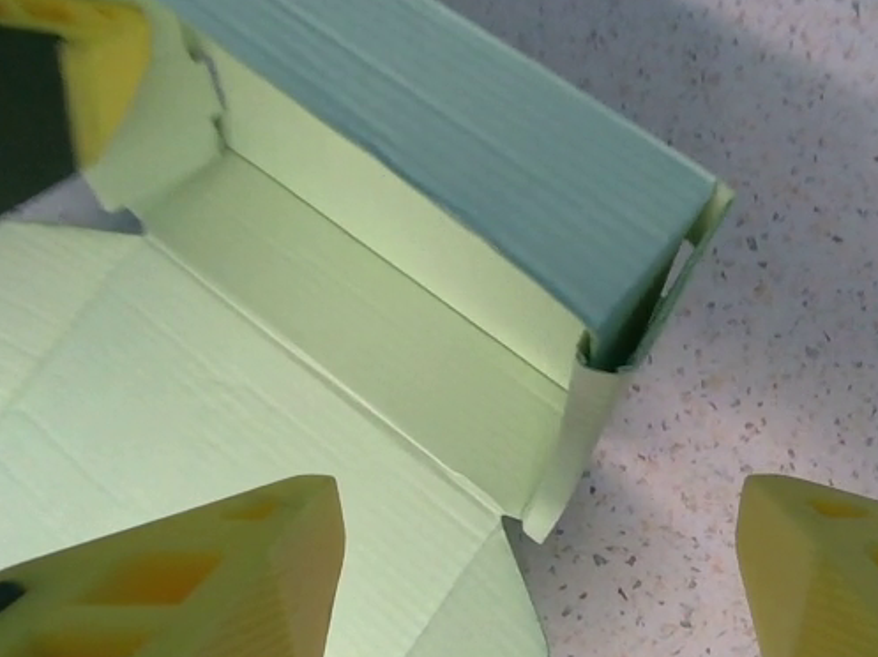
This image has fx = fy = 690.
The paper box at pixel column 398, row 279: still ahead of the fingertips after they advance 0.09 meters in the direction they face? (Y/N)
Y
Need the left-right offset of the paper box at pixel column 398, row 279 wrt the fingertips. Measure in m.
Centering the tool tip on the paper box at pixel column 398, row 279 calls for a sideways translation of 0.044 meters to the left.
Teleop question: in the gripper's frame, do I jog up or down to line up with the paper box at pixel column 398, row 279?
For pointing at the paper box at pixel column 398, row 279, the required vertical shift in gripper coordinates is down.
